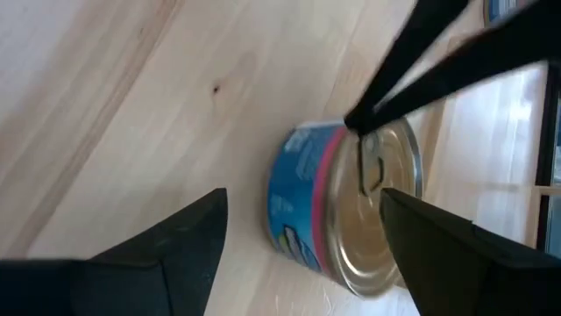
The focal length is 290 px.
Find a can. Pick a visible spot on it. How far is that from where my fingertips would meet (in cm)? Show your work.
Where the fingertips would meet: pixel (307, 205), depth ≈ 10.9 cm
Can: pixel (324, 223), depth ≈ 11.1 cm
Forward = object depth - fingertip depth = 11.1 - 10.9 = 0.2 cm
Right of the fingertips ≈ 0.7 cm
Down from the fingertips ≈ 0.7 cm
Distance = √(forward² + right² + down²) = √(0.2² + 0.7² + 0.7²) = 1.0 cm
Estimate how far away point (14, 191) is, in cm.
8.6
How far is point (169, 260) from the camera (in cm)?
6.3
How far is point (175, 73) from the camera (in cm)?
11.7
